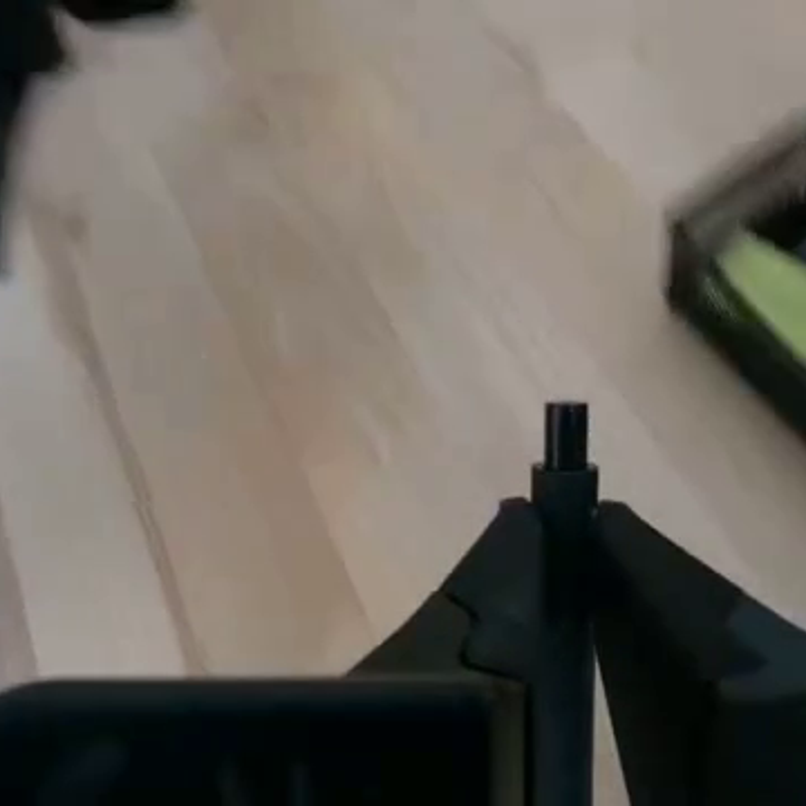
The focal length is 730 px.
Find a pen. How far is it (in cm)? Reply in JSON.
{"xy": [567, 439], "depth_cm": 10.8}
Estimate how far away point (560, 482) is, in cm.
10.4
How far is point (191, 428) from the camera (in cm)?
23.6
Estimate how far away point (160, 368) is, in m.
0.25
